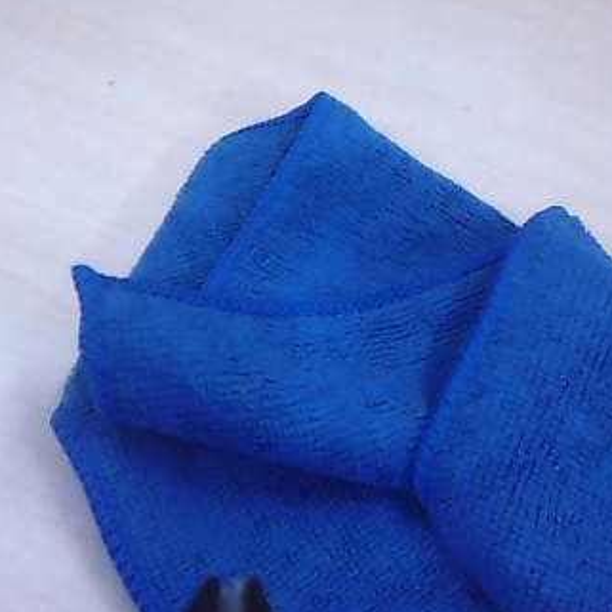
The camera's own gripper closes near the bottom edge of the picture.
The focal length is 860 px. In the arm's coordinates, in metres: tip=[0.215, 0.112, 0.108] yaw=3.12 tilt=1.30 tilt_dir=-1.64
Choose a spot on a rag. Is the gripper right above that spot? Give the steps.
Rag: pixel (489, 443)
Where the gripper would land: below the image
Gap right in the image ≈ 0.055 m
Gap up in the image ≈ 0.056 m
Image right, in the arm's axes = (cos(yaw), sin(yaw)) = (cos(3.12), sin(3.12)) = (-1.000, 0.022)
Image up, in the arm's axes = (-sin(yaw), cos(yaw)) = (-0.022, -1.000)
Move = gap right × image right + gap up × image up = 0.055 × (-1.000, 0.022) + 0.056 × (-0.022, -1.000) = (-0.056, -0.055) m
Target = tip + move = (0.215, 0.112) + (-0.056, -0.055) = (0.159, 0.057) m
Distance to move = √((-0.056)² + (-0.055)²) = 0.078 m
Lined up (within 0.02 m)? 0.078 ≥ 0.02, so no
